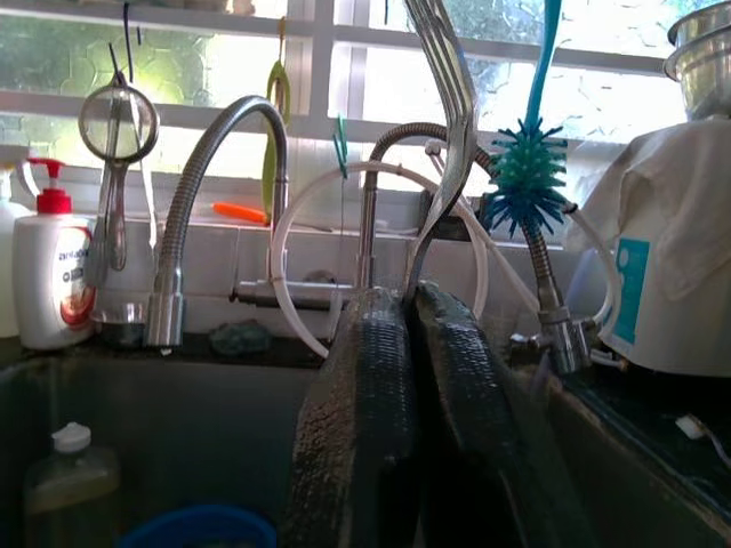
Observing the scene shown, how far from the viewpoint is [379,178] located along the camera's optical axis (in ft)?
1.744

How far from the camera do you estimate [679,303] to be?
40.8 centimetres

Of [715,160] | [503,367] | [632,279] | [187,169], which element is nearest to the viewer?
[503,367]

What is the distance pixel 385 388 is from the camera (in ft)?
0.200

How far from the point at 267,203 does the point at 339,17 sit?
235mm

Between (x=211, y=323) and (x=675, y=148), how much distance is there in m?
0.512

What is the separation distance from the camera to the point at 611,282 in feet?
1.356

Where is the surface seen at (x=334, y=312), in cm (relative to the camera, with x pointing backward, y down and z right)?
(-47.0, 4.1, -3.4)

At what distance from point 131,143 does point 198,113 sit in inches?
3.24

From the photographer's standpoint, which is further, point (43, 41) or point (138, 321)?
point (43, 41)

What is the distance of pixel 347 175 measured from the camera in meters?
0.482

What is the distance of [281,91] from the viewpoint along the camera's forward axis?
51.3 centimetres

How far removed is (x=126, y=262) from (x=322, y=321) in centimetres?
23.3

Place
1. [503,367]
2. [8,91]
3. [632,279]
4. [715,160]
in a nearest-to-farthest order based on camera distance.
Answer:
1. [503,367]
2. [715,160]
3. [632,279]
4. [8,91]

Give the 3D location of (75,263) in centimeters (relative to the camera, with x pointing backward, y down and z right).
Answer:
(-47.1, -1.0, -30.5)

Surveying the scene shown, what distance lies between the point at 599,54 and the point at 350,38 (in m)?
0.290

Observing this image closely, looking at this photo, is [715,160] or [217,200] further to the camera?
[217,200]

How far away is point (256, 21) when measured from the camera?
506 millimetres

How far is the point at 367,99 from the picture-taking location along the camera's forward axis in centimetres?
60.4

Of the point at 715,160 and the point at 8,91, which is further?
the point at 8,91

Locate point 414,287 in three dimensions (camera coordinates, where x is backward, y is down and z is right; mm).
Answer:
(-94, 3, 10)

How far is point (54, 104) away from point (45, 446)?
373 millimetres

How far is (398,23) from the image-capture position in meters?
0.540
